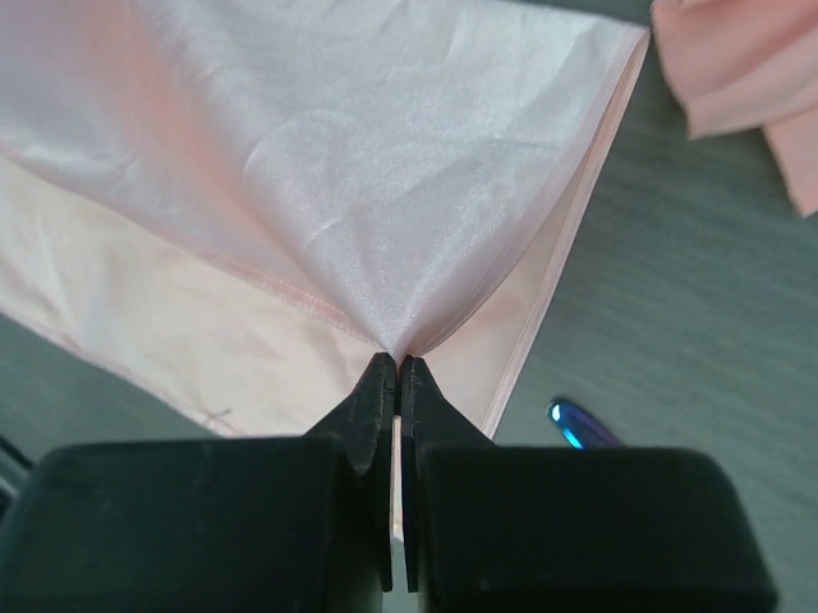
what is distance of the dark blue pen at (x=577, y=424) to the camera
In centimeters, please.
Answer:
About 24.8 centimetres.
